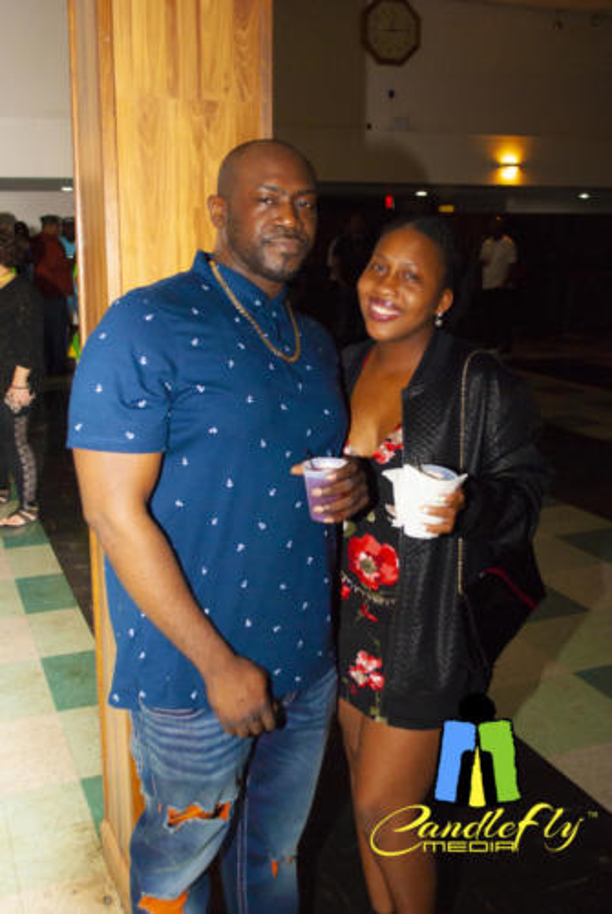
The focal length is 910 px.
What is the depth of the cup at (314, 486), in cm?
153.0
